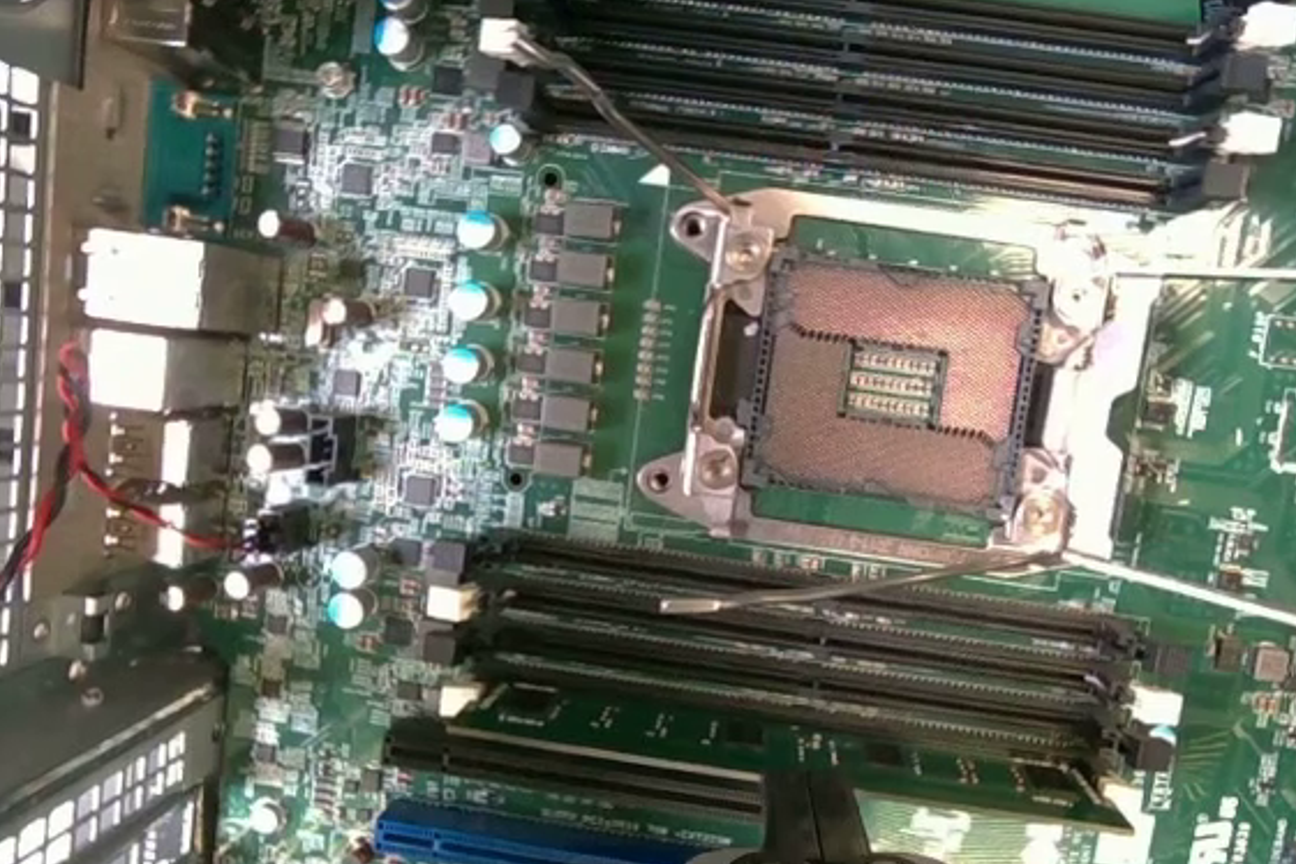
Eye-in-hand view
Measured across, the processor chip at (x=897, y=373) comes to 57 millimetres.
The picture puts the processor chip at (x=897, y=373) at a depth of 199 millimetres.
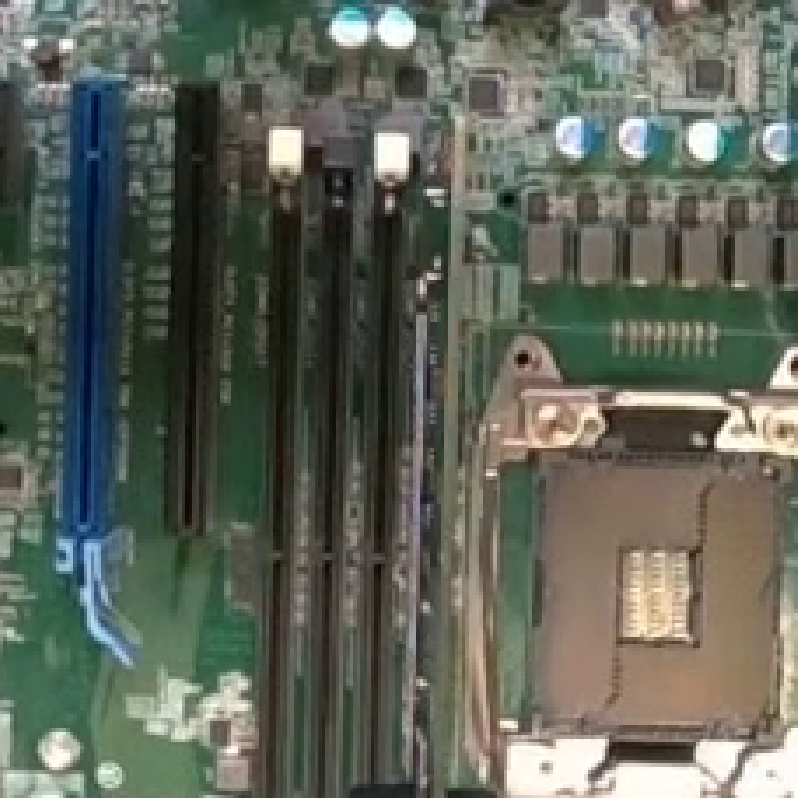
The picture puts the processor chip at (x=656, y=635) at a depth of 282 millimetres.
